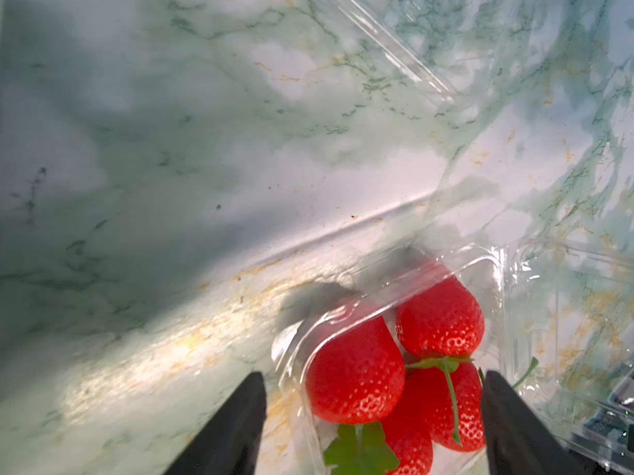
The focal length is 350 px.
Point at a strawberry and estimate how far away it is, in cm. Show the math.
Pixel: (356, 374)
Edges: (310, 401), (401, 356)
Size in the image = √((401 − 310)² + (401 − 356)²) = 102 px
True size ≈ 4.0 cm
Distance from the camera = focal length × true size ÷ size in the image = 350 × 4.0 ÷ 102 = 13.7 cm
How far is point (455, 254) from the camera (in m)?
0.19
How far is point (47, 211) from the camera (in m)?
0.10
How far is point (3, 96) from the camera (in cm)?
8.8
